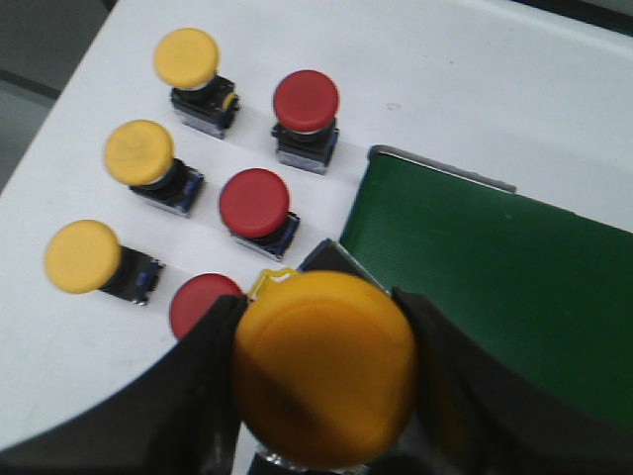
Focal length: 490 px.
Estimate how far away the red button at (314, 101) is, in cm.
27.9
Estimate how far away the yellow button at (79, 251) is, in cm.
26.3
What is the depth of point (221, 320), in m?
0.107
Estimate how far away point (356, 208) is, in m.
0.265
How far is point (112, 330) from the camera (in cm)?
31.6
